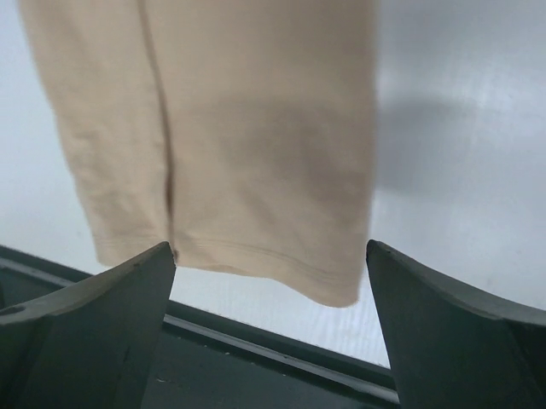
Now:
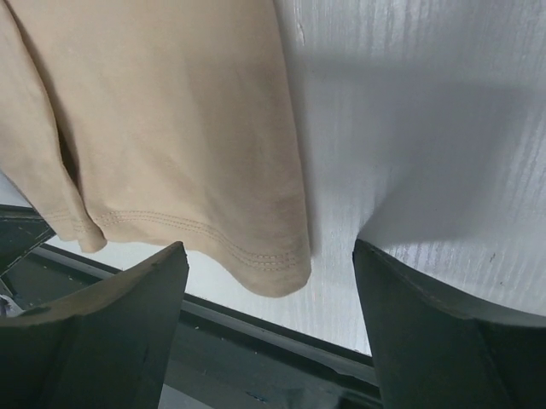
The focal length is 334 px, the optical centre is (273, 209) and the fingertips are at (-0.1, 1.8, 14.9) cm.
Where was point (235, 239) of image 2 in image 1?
[310, 264]
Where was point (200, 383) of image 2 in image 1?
out of view
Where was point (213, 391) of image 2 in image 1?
out of view
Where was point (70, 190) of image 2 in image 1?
[164, 219]
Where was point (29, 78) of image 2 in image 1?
[157, 132]
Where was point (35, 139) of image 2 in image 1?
[130, 174]
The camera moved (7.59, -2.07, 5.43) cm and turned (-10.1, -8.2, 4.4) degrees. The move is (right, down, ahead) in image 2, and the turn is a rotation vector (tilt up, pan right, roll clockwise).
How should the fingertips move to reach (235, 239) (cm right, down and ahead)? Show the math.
Match in image 1: (310, 264)
Lens distortion: small
With the camera's turn undone = (310, 264) rotated by (10.1, 8.2, -4.4) degrees = (361, 200)
Parallax in x = 361 - 235 = 126 px
Pixels from centre = 361 - 273 = 88 px
Depth = (focal length * move right - pixels from centre * move ahead) / parallax = (334 * 7.59 - 88 * 5.43) / 126 = (2535.06 - 477.84) / 126 = 2057.22 / 126 = 16.3 cm
Right of the camera = (x - centre x) * depth / focal length = (235 - 273) * 16.3 / 334 = -1.9 cm
Down from the camera = (y - centre y) * depth / focal length = (239 - 209) * 16.3 / 334 = 1.5 cm
Offset = (right, down, depth) - fingertips = (-1.9, 1.5, 16.3) - (-0.1, 1.8, 14.9) = (-1.8, -0.3, 1.4) cm
Between the fingers? maybe
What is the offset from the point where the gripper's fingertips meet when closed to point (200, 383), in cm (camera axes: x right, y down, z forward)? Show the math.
Match in image 1: out of view, so can't triangulate
Estimated depth ≈ 31.1 cm
Right of the camera ≈ -6.9 cm
Down from the camera ≈ 16.5 cm
Offset = (right, down, depth) - fingertips = (-6.9, 16.5, 31.1) - (-0.1, 1.8, 14.9) = (-6.8, 14.7, 16.2) cm
Between the fingers? no
